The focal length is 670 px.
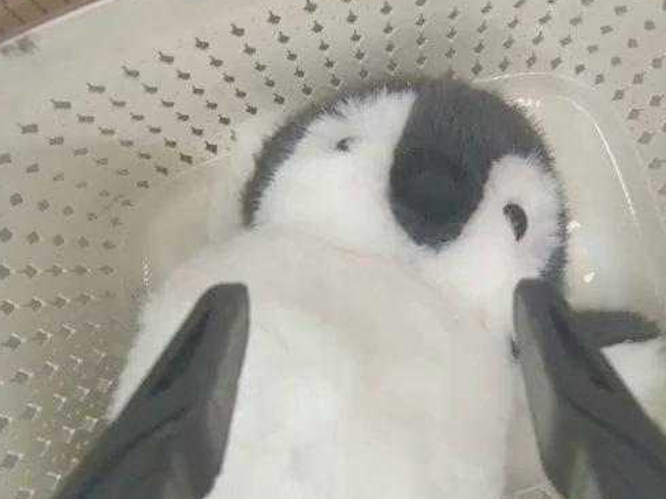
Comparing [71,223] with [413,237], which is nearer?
[413,237]

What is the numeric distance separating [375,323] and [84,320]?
0.14m

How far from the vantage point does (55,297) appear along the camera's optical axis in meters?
0.28

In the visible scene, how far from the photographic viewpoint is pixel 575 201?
1.018 ft

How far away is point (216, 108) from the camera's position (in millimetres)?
281

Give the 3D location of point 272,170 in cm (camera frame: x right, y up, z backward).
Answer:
(-2.4, 3.1, -26.4)

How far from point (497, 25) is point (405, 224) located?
93 mm

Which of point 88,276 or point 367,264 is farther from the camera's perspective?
point 88,276

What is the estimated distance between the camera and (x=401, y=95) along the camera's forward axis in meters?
0.25

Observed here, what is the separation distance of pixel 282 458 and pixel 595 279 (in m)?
0.18

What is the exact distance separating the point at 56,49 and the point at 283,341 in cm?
11.0

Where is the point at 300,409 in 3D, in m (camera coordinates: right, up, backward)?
(-0.010, -0.047, -0.196)

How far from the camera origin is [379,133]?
9.36 inches

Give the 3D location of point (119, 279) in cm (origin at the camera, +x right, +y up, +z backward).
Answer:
(-9.7, -1.4, -31.5)

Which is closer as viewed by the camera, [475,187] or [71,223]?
[475,187]

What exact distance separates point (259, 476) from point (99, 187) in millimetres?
148

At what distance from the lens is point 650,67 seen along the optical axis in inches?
9.87

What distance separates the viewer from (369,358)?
0.665 feet

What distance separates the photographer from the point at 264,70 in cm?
26.3

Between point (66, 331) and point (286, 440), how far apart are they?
0.413 ft

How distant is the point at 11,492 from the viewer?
0.743 feet
